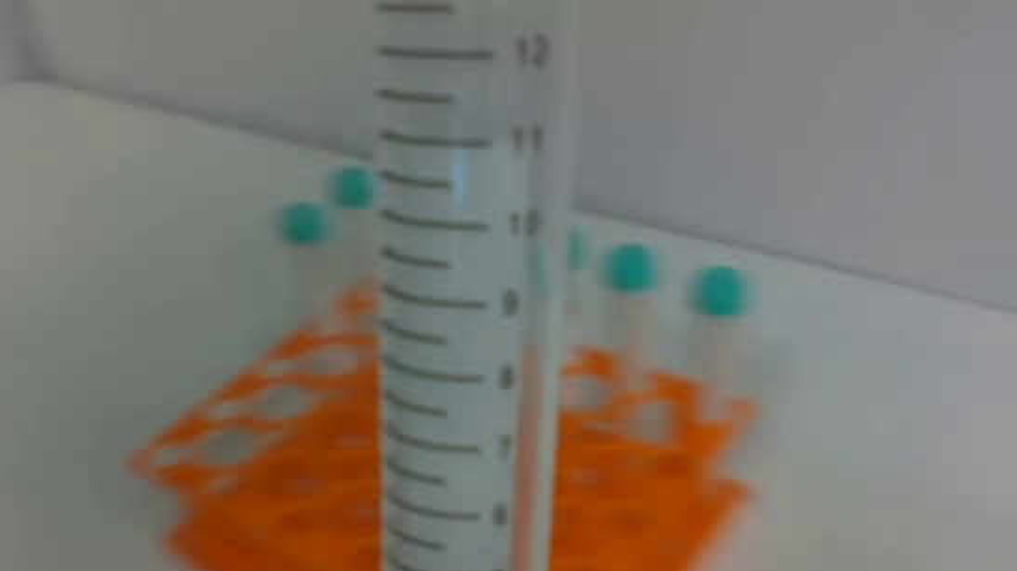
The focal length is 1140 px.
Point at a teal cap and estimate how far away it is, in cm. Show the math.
Pixel: (302, 223)
Opposite edges: (278, 223), (328, 223)
Size in pixels = 328 - 278 = 50 px
Physical size ~ 2.2 cm
Depth = focal length * physical size / size in pixels = 1140 * 2.2 / 50 = 50.2 cm
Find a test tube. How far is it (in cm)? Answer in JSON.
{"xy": [720, 292], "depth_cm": 43.0}
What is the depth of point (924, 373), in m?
0.56
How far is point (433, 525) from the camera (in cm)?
10.3
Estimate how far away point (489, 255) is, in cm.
9.4
